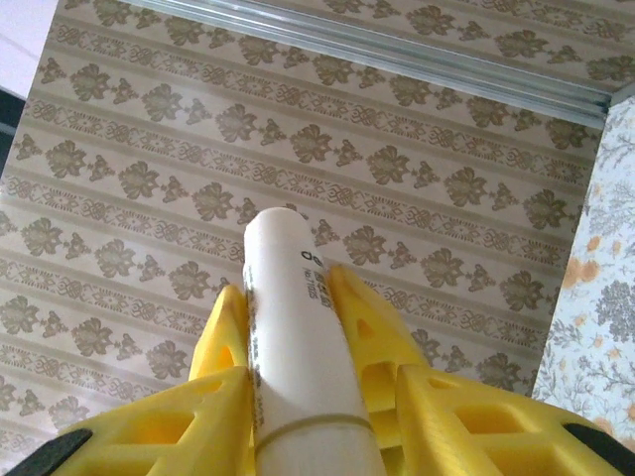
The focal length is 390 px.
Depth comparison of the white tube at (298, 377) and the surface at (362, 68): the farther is the surface at (362, 68).
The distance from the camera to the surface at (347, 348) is 93 millimeters.
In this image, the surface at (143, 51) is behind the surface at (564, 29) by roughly 170 millimeters.
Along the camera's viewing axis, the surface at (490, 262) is 647 millimeters out.
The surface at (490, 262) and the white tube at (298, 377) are 637 millimeters apart.
